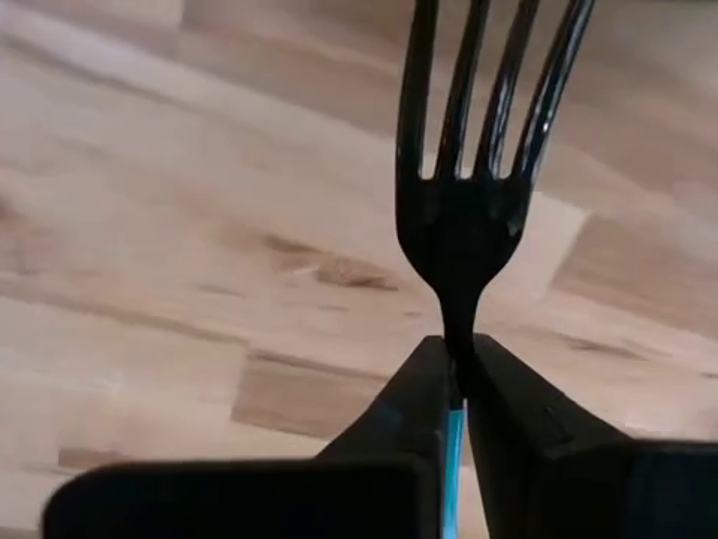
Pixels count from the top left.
Find the depth of the fork at pixel (465, 195). Use cm. Leave out the unit. 9.4
How far away from the viewer does the spot at pixel (178, 346) sit (cm)? Leave out the unit. 19.1
Calculate the distance from the fork at pixel (465, 195) to the spot at pixel (118, 397). Use cm. Leave out the unit. 17.1
Could you check which is nearer to the camera, the spot at pixel (9, 493) or the spot at pixel (349, 339)? spot at pixel (349, 339)
